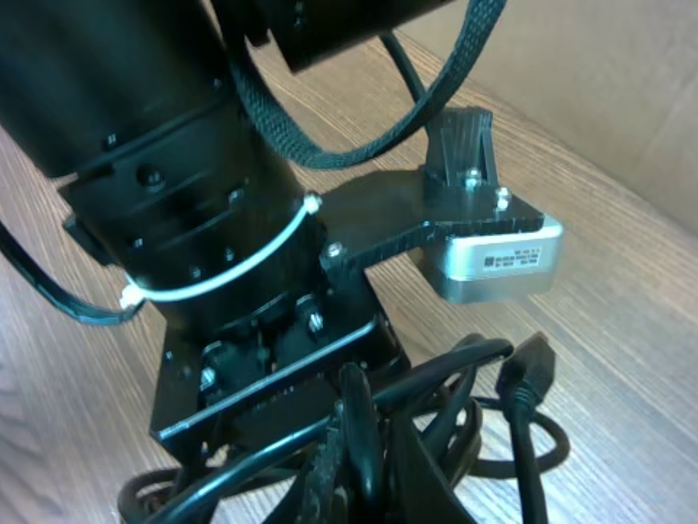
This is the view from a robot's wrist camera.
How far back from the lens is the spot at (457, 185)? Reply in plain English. The spot at (457, 185) has a depth from the camera of 152 mm.
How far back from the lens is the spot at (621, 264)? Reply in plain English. The spot at (621, 264) has a depth from the camera of 399 mm.
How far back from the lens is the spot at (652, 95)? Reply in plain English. The spot at (652, 95) has a depth from the camera of 368 mm.
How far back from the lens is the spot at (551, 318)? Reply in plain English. The spot at (551, 318) has a depth from the camera of 382 mm.
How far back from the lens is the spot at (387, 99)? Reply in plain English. The spot at (387, 99) has a depth from the camera of 535 mm.
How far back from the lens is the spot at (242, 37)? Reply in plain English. The spot at (242, 37) has a depth from the camera of 112 mm.
